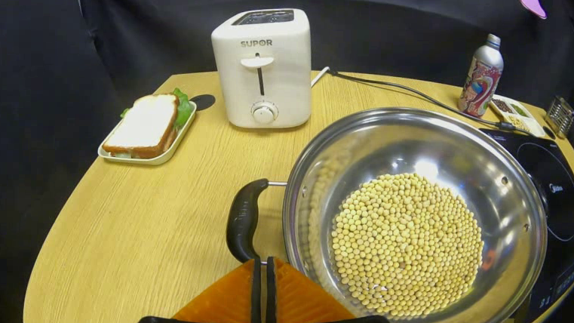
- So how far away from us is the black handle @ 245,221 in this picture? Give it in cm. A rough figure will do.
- Maybe 16 cm.
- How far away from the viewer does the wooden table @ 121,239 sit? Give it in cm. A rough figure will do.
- Looks like 21 cm.
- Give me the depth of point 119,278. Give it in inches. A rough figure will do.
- I'd estimate 7 in.
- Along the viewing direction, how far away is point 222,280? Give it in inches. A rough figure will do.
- 4 in from the camera.
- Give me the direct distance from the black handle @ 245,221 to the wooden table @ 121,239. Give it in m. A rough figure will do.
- Close to 0.17 m.
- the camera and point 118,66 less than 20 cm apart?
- no
